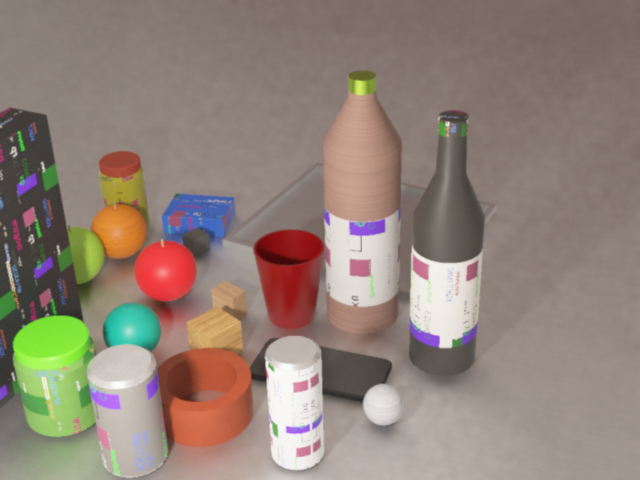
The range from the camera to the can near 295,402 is 3 ft.
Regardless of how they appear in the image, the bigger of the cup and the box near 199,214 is the cup.
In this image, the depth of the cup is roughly 4 ft.
